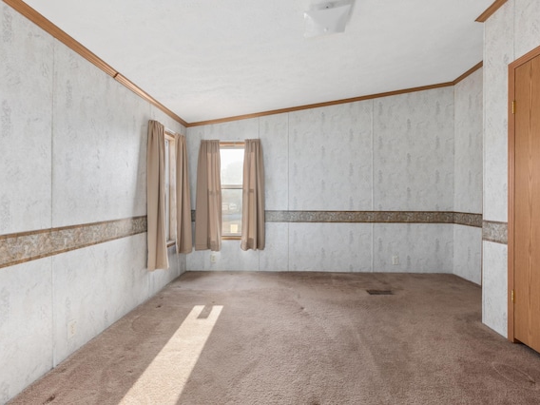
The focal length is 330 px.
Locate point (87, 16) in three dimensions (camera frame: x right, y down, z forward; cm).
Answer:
(-126, -129, 233)

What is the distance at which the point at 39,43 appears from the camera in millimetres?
2305

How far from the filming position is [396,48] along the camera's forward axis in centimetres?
355

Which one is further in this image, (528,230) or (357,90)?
(357,90)

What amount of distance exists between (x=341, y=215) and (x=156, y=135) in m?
2.99

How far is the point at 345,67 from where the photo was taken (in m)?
3.89

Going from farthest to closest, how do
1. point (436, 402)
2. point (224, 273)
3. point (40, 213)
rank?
point (224, 273), point (40, 213), point (436, 402)

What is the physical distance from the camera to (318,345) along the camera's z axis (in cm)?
270

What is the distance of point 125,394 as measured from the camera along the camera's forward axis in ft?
6.80

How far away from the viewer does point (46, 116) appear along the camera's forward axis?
7.73 feet

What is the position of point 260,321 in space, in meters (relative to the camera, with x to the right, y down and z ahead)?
(-0.10, 1.17, 3.25)

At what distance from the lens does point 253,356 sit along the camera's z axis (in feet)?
8.27

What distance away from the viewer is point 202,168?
539cm

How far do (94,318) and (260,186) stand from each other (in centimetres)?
301

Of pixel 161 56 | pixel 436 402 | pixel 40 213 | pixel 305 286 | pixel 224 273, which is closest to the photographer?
pixel 436 402

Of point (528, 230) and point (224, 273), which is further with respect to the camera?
point (224, 273)

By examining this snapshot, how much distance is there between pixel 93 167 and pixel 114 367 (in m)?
1.64

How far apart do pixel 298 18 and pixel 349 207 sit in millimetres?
3227

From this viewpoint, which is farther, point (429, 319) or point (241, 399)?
point (429, 319)

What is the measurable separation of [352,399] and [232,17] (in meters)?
2.77

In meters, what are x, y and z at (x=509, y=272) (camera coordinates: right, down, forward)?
(2.00, 0.58, 2.73)

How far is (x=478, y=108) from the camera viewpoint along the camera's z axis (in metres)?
4.45

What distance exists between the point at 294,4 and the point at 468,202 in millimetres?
3818
